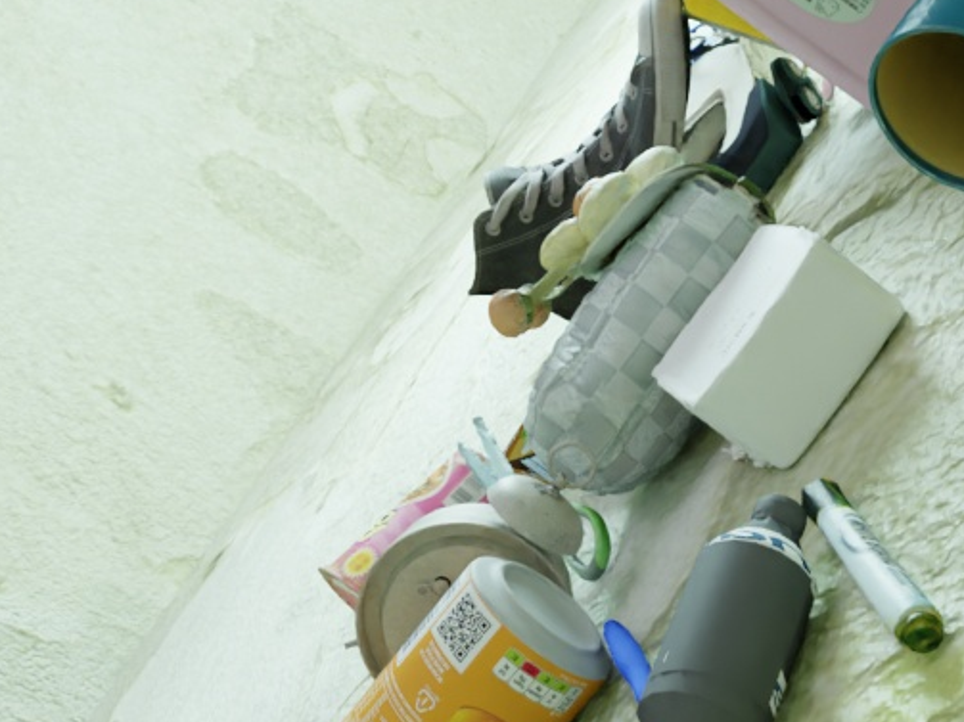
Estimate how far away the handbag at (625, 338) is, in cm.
89.4
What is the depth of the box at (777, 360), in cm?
79.2
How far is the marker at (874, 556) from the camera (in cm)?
60.6
